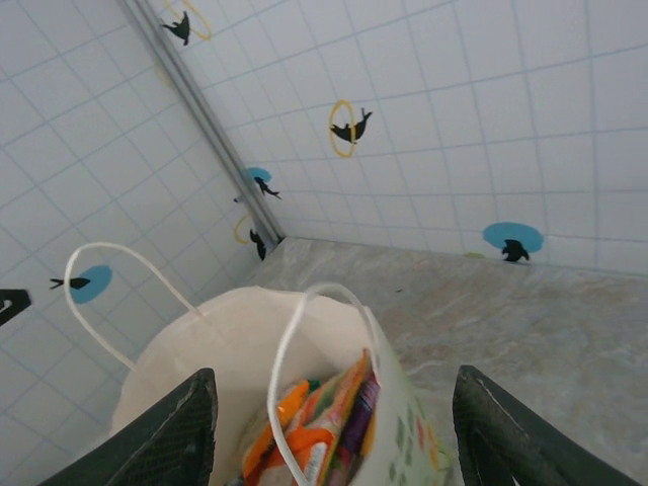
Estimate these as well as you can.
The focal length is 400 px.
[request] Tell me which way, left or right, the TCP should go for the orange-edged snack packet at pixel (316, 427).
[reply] left
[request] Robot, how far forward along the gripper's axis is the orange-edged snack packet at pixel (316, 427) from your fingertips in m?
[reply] 0.127
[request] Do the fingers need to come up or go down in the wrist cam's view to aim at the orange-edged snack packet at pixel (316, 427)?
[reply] down
